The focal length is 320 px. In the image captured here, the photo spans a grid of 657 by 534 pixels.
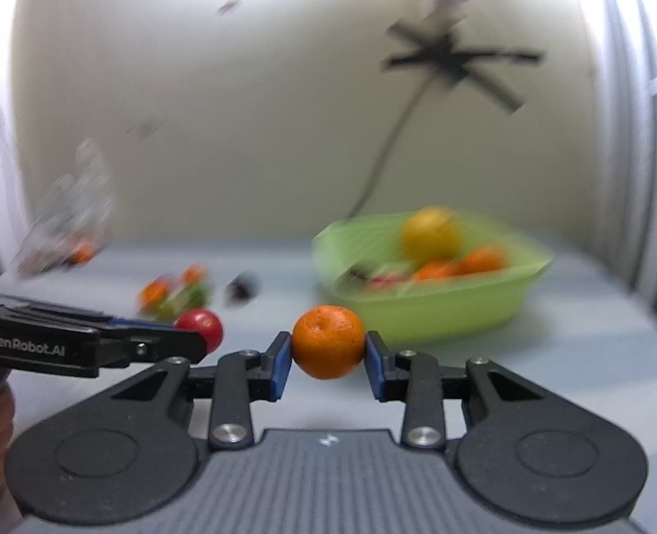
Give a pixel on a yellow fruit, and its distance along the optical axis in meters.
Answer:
[431,234], 0.309 meters

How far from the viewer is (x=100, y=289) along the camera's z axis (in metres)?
0.40

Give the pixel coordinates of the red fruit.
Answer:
(203,325)

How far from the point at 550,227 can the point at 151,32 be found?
0.77 m

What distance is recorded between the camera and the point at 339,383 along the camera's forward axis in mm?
215

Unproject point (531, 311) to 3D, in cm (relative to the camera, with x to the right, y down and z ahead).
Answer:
(18.6, 4.1, 25.8)

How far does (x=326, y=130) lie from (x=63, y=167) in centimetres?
63.7

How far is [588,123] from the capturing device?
356 millimetres

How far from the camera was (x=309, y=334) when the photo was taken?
5.22 inches

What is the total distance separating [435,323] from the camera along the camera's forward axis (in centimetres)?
22.6

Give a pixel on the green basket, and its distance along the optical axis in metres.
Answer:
(445,305), 0.214 metres

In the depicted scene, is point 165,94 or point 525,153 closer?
point 525,153

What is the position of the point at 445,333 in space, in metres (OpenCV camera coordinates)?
(0.089, 0.051, 0.236)

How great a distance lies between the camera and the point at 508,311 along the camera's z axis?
23.8 centimetres

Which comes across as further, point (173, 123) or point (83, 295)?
point (173, 123)

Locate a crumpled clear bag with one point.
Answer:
(66,217)

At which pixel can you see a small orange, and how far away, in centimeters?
(329, 342), 13.0 centimeters

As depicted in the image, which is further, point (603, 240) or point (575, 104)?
point (603, 240)

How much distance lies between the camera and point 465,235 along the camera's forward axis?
1.123ft

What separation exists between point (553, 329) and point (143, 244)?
0.68 meters

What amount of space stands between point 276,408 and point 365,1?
0.51 metres

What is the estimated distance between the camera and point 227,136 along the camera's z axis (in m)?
0.48
